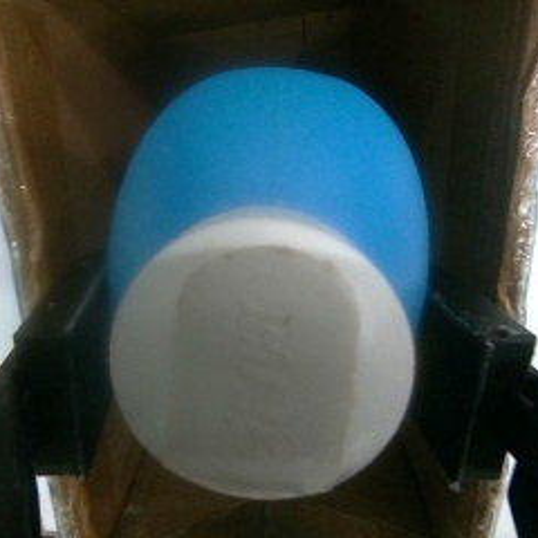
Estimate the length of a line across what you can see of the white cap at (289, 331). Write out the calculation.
Actual size ~ 4.2 cm
Opposite edges: (162, 459), (365, 256)
Apparent size = sqrt((365 - 162)**2 + (459 - 256)**2) = 287 px
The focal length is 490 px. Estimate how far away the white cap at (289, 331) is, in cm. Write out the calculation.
Distance = focal length * actual size / apparent size = 490 * 4.2 / 287 = 7.2 cm
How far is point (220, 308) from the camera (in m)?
0.07
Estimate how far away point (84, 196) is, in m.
0.12
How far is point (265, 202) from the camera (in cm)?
7.0
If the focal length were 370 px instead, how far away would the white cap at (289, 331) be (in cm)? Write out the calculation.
Distance = focal length * actual size / apparent size = 370 * 4.2 / 287 = 5.4 cm
